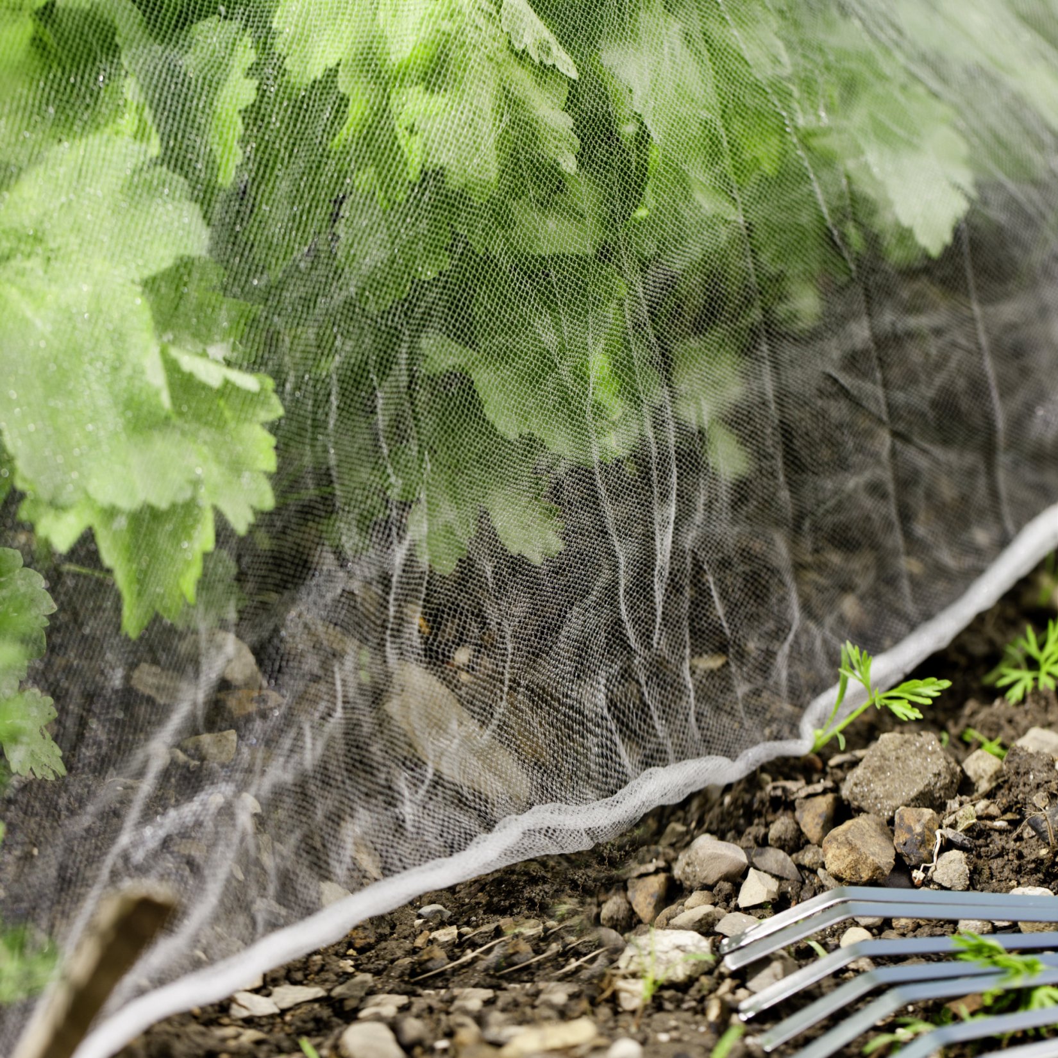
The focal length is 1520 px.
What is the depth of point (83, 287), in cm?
43.8
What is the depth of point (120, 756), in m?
0.448
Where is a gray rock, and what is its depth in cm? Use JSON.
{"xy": [903, 774], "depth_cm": 52.6}
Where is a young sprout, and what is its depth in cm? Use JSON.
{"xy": [874, 696], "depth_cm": 53.8}
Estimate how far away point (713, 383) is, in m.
0.532
